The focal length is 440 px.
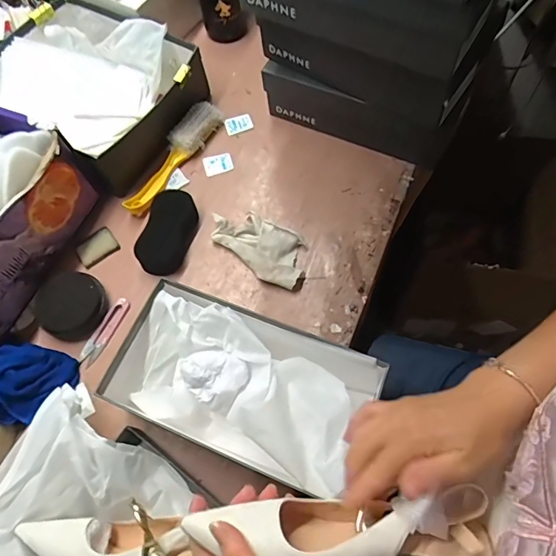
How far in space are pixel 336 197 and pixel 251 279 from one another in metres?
0.189

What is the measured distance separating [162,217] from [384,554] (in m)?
0.501

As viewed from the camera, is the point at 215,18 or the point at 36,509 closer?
the point at 36,509

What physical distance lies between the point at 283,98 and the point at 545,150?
722 mm

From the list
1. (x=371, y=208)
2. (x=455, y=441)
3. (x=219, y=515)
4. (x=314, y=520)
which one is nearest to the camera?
(x=455, y=441)

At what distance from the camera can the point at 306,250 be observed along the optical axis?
65.2 cm

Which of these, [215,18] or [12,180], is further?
[215,18]

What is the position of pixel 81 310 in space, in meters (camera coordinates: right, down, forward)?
(-0.268, 0.044, 0.613)

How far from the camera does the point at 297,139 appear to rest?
2.442ft

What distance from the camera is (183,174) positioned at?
2.363 feet

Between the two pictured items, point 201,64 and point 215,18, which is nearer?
point 201,64

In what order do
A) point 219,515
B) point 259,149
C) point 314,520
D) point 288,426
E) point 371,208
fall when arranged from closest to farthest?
point 219,515 < point 314,520 < point 288,426 < point 371,208 < point 259,149

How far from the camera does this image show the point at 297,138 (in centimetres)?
74.5

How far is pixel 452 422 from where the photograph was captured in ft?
1.091

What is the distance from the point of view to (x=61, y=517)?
495mm

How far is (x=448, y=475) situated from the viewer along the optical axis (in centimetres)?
31.2

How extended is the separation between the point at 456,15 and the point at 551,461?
42.1cm

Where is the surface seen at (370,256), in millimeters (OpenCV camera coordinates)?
(133, -31, 637)

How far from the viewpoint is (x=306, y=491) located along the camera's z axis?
442 millimetres

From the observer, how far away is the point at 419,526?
32.7cm

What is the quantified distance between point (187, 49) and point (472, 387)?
2.147 feet

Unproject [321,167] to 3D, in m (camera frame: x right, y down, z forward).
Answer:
(0.071, -0.181, 0.722)

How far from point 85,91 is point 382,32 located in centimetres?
51.1
